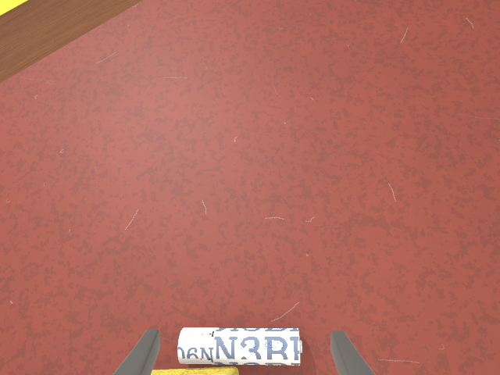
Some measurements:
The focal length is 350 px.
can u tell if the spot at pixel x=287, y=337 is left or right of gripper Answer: right
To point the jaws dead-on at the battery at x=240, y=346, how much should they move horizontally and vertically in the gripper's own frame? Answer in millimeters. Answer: 3 mm left; 29 mm down
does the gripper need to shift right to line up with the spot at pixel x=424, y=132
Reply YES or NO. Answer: YES
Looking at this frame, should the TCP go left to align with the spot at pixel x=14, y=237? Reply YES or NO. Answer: YES
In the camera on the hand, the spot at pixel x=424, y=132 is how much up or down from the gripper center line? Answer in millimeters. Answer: 76 mm up
